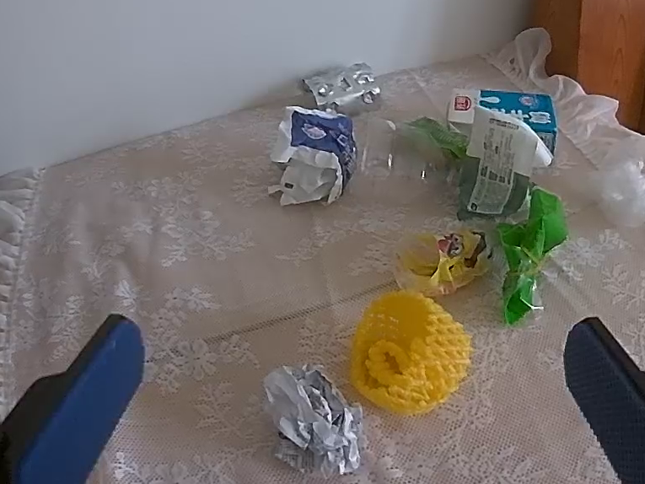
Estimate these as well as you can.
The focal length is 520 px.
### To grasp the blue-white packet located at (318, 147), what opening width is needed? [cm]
7.8

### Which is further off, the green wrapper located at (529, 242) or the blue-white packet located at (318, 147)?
blue-white packet

